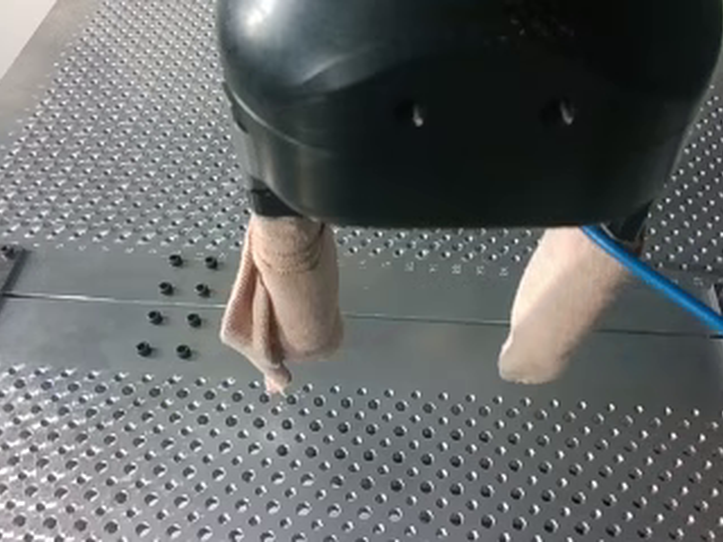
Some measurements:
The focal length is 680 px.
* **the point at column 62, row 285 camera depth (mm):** 575
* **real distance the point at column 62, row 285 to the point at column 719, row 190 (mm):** 589
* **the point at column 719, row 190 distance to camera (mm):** 633
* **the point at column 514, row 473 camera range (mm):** 461
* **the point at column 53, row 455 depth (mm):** 476
